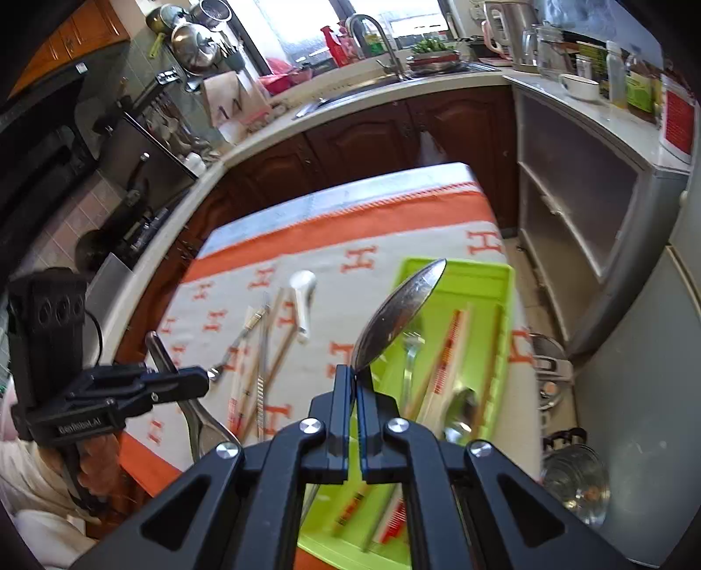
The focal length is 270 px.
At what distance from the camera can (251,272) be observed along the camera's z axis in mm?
457

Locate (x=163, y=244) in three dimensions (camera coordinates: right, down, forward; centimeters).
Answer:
(-52.6, -16.0, 60.3)

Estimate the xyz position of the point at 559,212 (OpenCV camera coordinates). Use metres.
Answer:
(0.550, -0.236, 0.523)

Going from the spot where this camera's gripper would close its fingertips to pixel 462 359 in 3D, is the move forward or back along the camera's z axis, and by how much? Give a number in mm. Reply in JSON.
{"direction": "forward", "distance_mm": 107}

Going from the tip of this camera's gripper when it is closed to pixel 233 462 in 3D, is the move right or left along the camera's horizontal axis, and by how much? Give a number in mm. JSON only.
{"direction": "left", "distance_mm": 34}

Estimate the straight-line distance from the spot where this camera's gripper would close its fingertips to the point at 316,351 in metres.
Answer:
0.18

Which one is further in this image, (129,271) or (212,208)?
(212,208)

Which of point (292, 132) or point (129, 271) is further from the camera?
point (292, 132)

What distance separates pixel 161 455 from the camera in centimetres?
29.1

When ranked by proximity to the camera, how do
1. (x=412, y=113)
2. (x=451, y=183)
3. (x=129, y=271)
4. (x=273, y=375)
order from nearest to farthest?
1. (x=273, y=375)
2. (x=451, y=183)
3. (x=129, y=271)
4. (x=412, y=113)

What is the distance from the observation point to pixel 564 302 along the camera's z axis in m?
0.64

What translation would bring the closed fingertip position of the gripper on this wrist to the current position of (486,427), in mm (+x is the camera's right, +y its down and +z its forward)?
(96, 54, 31)

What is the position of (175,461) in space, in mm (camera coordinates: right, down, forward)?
(-260, 234, 278)

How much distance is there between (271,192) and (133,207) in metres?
0.55

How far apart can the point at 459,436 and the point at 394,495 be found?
0.08m

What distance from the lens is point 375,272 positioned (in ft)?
1.14

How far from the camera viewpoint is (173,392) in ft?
0.45

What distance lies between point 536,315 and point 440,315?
797mm

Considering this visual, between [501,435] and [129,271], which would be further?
[129,271]

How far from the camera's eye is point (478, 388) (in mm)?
215

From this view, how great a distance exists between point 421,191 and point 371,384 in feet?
1.31

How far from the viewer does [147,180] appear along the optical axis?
0.68 meters

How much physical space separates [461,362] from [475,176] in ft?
2.91

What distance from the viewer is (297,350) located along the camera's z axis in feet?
1.05

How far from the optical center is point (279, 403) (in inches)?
11.17

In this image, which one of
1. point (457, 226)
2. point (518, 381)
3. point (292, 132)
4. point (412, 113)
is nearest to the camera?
point (518, 381)

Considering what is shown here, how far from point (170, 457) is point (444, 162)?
1069 mm
